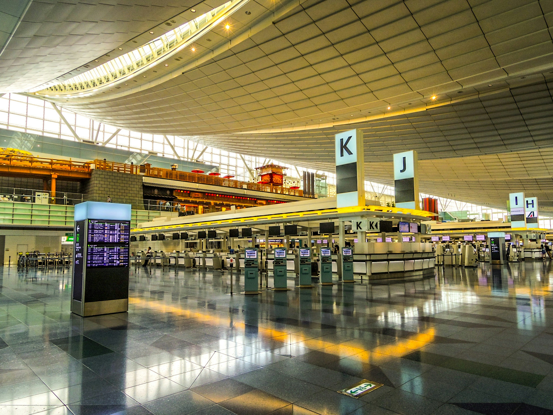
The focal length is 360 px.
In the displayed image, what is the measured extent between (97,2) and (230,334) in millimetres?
9854

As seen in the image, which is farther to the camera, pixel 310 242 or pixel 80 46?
pixel 310 242

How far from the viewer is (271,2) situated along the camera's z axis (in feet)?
53.8

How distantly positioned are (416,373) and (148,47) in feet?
85.3

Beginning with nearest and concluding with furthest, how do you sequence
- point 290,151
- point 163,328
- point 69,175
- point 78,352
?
point 78,352 < point 163,328 < point 69,175 < point 290,151

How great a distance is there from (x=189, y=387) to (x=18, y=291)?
11114 mm

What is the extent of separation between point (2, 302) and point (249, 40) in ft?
50.9

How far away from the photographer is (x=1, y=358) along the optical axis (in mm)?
4586

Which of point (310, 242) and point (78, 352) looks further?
point (310, 242)

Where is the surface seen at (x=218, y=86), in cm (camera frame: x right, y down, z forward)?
(-381, -799, 2394)

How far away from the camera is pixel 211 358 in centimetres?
451

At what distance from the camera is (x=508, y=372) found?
3.92 meters

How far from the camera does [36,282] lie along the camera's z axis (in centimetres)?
1459

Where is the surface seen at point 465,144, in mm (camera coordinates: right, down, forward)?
(15857, -5254, 30328)

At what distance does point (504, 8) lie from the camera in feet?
46.2

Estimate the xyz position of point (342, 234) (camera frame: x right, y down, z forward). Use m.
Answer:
(2.98, 1.22, 16.33)

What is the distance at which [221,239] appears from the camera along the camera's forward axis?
27734 millimetres

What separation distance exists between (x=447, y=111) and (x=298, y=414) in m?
26.0

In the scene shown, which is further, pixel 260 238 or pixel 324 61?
pixel 260 238

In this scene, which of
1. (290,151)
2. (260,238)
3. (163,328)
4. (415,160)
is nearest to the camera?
(163,328)

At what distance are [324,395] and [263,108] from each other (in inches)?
971

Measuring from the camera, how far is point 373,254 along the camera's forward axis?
14.9m

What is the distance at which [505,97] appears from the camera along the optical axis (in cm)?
2205
